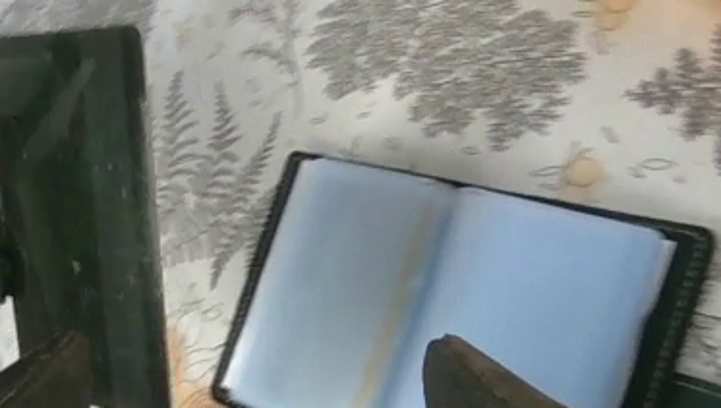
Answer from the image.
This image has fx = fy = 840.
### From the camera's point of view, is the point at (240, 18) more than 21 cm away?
Yes.

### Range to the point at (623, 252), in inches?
10.0 in.

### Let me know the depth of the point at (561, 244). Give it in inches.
10.4 in.

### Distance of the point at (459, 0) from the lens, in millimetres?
324 mm.

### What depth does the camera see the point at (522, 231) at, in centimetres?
27.2 cm.

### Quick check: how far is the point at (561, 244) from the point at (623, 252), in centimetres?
1.9 cm.

